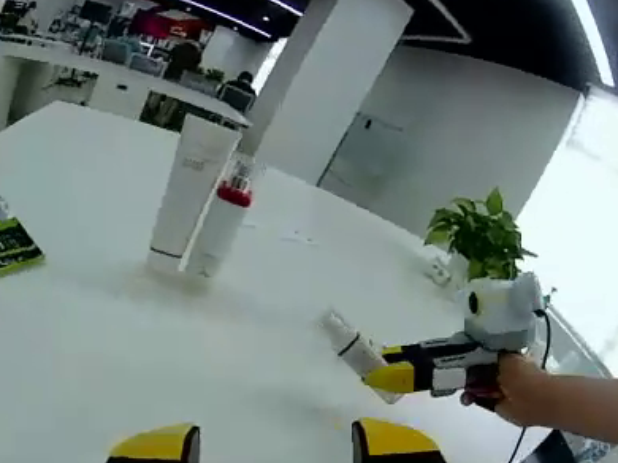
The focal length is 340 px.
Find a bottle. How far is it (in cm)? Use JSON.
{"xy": [232, 200], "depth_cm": 34.5}
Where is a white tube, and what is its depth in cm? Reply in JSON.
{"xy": [208, 145], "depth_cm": 31.7}
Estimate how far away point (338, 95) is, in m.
2.60
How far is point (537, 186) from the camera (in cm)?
185.6
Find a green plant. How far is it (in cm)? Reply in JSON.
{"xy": [474, 229], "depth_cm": 90.7}
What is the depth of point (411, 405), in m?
0.40
